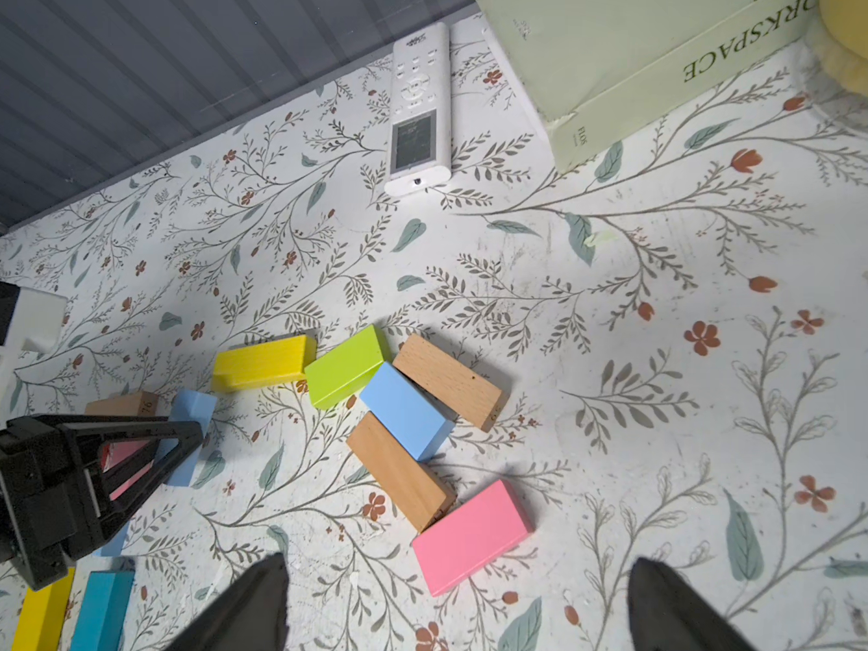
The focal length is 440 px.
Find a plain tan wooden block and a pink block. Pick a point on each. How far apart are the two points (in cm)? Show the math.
Plain tan wooden block: at (419, 493), depth ≈ 25.0 cm
Pink block: at (483, 528), depth ≈ 22.8 cm
Gap in the image plane ≈ 3.7 cm
Depth gap = 25.0 - 22.8 = 2.2 cm
Total distance = sqrt(gap in the image plane^2 + depth gap^2) = sqrt(3.7^2 + 2.2^2) = 4.3 cm
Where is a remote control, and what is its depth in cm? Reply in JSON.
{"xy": [419, 155], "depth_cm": 33.6}
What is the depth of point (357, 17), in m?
0.445
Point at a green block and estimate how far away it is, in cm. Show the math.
Location: (341, 371)
Edges: (309, 393), (385, 344)
Size in pixels = sqrt((385 - 309)^2 + (393 - 344)^2) = 90 px
True size ≈ 6.3 cm
Depth = focal length * true size / size in pixels = 440 * 6.3 / 90 = 30.8 cm
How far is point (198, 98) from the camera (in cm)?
51.7
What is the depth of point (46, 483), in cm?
22.2
